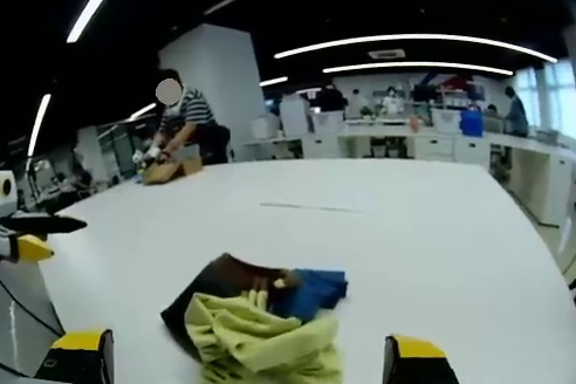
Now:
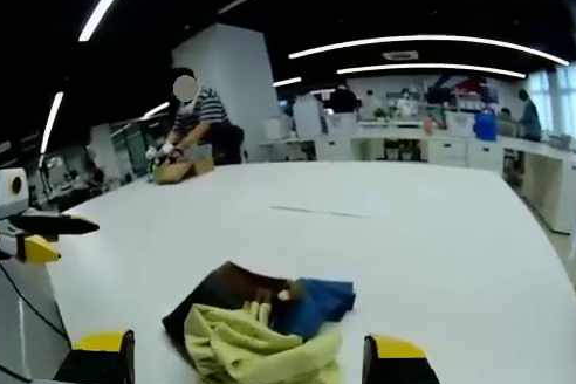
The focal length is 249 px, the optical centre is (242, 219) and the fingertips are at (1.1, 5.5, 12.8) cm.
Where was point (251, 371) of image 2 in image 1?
[254, 354]
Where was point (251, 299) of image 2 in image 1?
[248, 287]
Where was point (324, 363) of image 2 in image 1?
[323, 346]
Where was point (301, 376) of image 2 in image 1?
[301, 358]
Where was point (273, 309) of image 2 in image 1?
[270, 296]
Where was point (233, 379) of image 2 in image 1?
[238, 363]
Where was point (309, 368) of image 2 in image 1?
[309, 349]
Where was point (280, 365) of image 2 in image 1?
[282, 347]
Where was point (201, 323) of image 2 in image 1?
[203, 312]
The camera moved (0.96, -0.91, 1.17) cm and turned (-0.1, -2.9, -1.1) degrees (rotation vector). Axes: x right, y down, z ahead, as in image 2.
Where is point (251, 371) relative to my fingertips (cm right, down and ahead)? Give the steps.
Match in image 1: (254, 354)
Lens distortion: too large to triangulate
Depth ≈ 16.5 cm
Right of the camera ≈ 0.6 cm
Down from the camera ≈ 11.7 cm
From the fingertips = (right, down, depth) - fingertips = (0.6, 11.7, 16.5) - (1.1, 5.5, 12.8) = (-0.5, 6.2, 3.7) cm
Would closing now pinch that exact spot? no
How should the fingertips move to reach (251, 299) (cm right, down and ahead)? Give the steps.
Match in image 1: (248, 287)
Lens distortion: small
With the camera's turn undone = (248, 287) rotated by (0.1, 2.9, 1.1) degrees = (259, 287)
Shift in y = 287 - 299 = -12 px
Pixels from centre = 287 - 219 = 68 px
Depth = (focal length * move down - pixels from centre * move ahead) / shift = (249 * (-0.91) - 68 * 1.17) / (-12) = (-226.59 - 79.56) / (-12) = -306.15 / (-12) = 25.5 cm
Right of the camera ≈ 0.9 cm
Down from the camera ≈ 8.5 cm
From the fingertips = (right, down, depth) - fingertips = (0.9, 8.5, 25.5) - (1.1, 5.5, 12.8) = (-0.2, 3.0, 12.7) cm
Would closing now pinch that exact spot? no
